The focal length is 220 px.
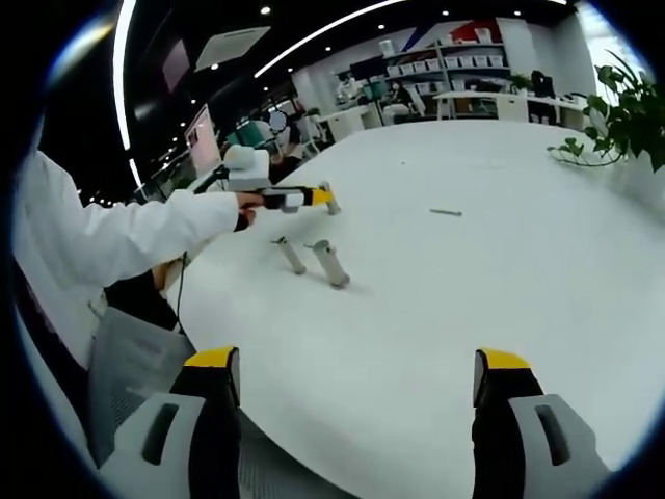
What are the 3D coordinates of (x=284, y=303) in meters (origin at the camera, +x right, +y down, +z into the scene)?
(-0.085, 0.066, 0.290)

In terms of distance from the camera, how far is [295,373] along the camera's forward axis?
0.204 metres

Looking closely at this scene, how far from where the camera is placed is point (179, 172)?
3867 mm

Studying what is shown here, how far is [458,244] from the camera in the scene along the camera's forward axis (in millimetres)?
260

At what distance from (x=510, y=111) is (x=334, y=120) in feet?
8.524

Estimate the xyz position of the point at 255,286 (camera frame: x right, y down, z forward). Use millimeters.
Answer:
(-151, 52, 342)

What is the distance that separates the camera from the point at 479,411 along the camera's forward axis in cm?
6.2

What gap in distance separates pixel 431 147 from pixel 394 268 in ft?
1.592

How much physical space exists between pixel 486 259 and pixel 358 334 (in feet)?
0.567

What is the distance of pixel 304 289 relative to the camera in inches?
11.69

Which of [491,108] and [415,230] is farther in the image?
[491,108]

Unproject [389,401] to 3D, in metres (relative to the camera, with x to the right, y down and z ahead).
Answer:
(0.036, 0.125, 0.156)

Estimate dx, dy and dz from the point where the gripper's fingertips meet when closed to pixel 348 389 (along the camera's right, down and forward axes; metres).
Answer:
(-0.002, 0.061, 0.051)

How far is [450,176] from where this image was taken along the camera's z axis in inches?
15.75

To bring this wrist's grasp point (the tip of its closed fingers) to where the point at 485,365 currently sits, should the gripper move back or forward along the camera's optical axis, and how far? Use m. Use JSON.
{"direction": "back", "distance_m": 0.048}

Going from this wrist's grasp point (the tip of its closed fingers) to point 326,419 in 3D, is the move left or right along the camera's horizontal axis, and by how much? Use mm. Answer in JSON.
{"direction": "left", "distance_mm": 21}

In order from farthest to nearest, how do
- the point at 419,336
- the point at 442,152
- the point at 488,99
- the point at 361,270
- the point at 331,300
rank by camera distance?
the point at 488,99 → the point at 442,152 → the point at 361,270 → the point at 331,300 → the point at 419,336

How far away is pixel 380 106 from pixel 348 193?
13.934ft

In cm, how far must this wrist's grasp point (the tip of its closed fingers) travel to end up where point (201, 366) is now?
8.8

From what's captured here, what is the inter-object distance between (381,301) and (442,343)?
0.273 ft

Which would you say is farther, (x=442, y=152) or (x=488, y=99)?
(x=488, y=99)

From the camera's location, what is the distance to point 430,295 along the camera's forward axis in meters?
0.222

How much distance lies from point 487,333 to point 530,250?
13.4 cm

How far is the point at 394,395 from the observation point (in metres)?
0.159

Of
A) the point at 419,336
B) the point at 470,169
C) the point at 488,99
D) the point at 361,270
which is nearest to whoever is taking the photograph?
the point at 419,336

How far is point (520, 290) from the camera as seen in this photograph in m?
0.180

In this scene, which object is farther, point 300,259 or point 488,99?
point 488,99
